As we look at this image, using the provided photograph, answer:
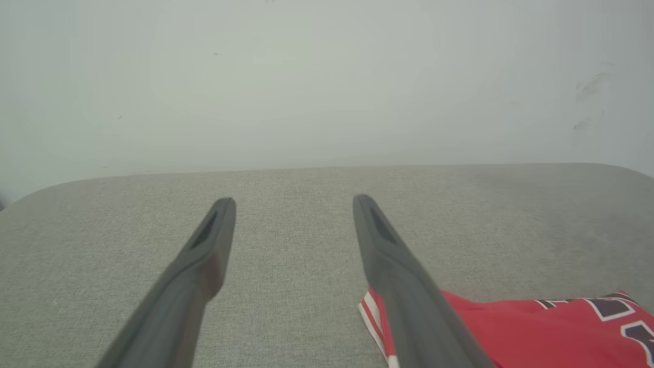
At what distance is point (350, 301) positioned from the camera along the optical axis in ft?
0.853

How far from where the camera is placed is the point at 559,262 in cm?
31.4

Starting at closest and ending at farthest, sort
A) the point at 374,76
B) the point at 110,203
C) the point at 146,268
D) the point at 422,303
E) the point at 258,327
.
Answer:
the point at 422,303 → the point at 258,327 → the point at 146,268 → the point at 110,203 → the point at 374,76

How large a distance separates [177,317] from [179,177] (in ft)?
1.475

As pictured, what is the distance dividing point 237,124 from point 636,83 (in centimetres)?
96.0

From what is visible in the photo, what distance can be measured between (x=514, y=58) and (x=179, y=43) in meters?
0.687

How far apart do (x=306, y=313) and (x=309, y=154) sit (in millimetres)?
472

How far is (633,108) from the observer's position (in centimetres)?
76.3

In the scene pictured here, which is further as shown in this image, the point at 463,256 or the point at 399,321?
the point at 463,256

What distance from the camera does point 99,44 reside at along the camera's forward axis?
51.5cm

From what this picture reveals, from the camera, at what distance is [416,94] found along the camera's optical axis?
0.656 metres

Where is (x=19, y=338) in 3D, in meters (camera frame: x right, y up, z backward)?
(-0.242, -0.123, -0.209)

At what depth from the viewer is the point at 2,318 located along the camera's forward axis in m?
0.223

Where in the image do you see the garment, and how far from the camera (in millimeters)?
[559,351], 205 millimeters

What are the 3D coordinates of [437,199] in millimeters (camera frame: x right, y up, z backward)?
(148, -21, -411)

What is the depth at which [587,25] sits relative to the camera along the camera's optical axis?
64.2 cm

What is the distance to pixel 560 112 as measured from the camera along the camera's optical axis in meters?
0.735

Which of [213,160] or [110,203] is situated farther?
[213,160]
